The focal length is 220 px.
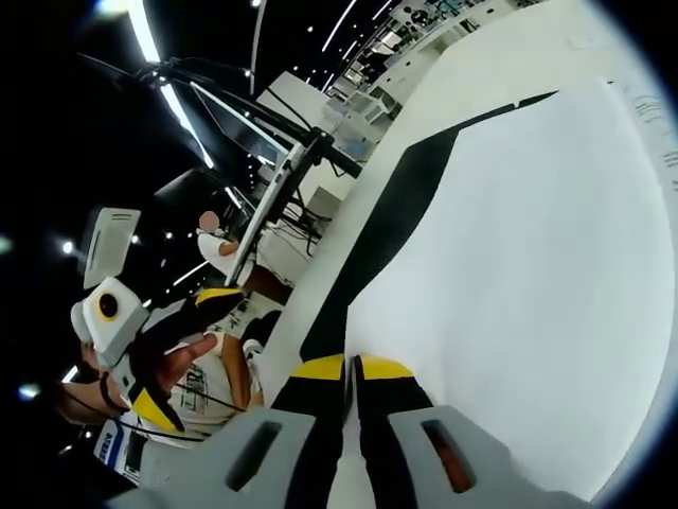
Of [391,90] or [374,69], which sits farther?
[374,69]

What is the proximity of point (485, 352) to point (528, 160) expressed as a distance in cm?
12.5

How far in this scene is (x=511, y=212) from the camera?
0.105m

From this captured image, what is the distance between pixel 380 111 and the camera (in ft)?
8.174

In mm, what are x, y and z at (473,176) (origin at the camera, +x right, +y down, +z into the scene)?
(100, -66, 150)

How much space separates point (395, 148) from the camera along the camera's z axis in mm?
342

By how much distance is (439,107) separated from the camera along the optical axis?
279mm

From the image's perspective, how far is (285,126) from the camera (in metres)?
0.421

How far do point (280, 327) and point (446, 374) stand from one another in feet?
1.063

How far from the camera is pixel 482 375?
7.7cm

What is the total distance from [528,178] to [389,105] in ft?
10.030

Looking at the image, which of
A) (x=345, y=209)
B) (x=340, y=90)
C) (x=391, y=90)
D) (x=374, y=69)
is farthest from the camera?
(x=340, y=90)

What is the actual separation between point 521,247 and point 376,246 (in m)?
0.152

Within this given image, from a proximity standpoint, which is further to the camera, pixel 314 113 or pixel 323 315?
pixel 314 113

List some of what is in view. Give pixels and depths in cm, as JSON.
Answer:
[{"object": "page", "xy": [530, 244], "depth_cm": 8.6}]

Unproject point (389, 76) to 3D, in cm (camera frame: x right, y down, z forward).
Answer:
(48.3, -212.5, 193.4)

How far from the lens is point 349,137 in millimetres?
3542

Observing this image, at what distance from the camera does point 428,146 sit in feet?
0.802
